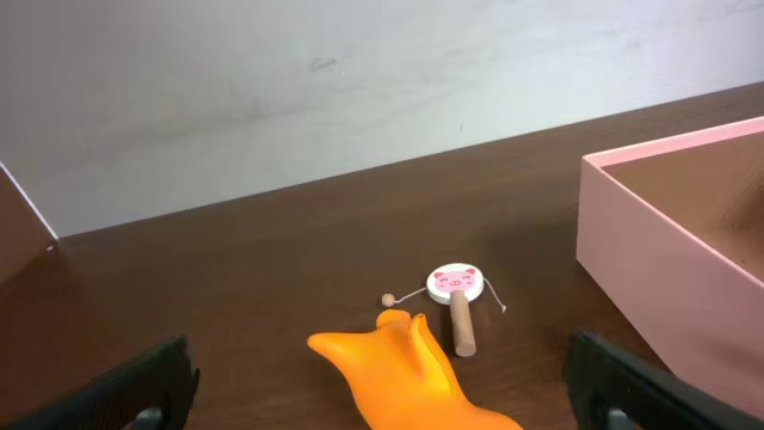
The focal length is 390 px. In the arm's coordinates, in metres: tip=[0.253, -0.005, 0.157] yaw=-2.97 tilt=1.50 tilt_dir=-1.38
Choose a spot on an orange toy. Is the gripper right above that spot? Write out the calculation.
Orange toy: pixel (390, 362)
Where the gripper would land: below the image
Offset right in the image ≈ -0.018 m
Offset up in the image ≈ 0.086 m
Image right, in the arm's axes = (cos(yaw), sin(yaw)) = (cos(-2.97), sin(-2.97)) = (-0.985, -0.171)
Image up, in the arm's axes = (-sin(yaw), cos(yaw)) = (0.171, -0.985)
Move = offset right · image right + offset up · image up = -0.018 · (-0.985, -0.171) + 0.086 · (0.171, -0.985) = (0.032, -0.082) m
Target = tip + move = (0.253, -0.005) + (0.032, -0.082) = (0.285, -0.087) m
Length of the move = √(0.032² + (-0.082)²) = 0.088 m
Lined up (within 0.02 m)? 0.088 ≥ 0.02, so no
